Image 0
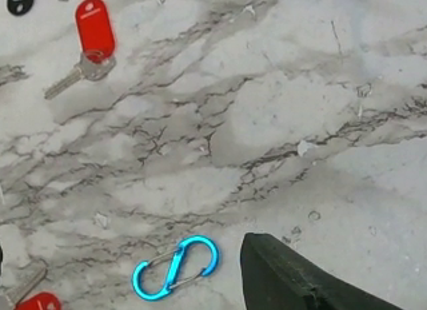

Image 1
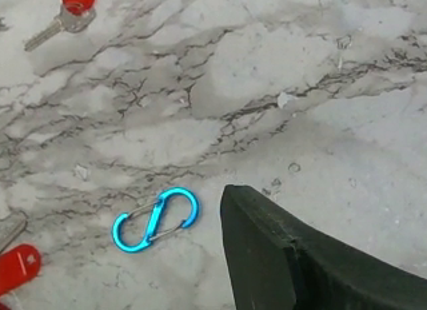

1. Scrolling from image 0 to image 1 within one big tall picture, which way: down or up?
down
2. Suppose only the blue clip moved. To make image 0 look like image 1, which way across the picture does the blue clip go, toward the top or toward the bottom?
toward the top
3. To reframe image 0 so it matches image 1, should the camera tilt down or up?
down
